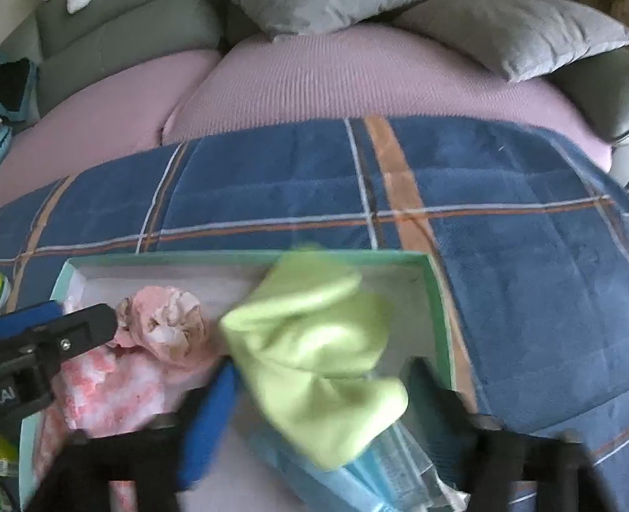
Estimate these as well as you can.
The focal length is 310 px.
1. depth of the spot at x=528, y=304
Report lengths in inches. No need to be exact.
That's 7 in.
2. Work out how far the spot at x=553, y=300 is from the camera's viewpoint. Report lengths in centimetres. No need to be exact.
It's about 17 cm away.
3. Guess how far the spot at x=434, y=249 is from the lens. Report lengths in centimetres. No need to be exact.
21 cm from the camera.
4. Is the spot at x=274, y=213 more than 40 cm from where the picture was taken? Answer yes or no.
no
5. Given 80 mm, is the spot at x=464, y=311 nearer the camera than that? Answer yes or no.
no
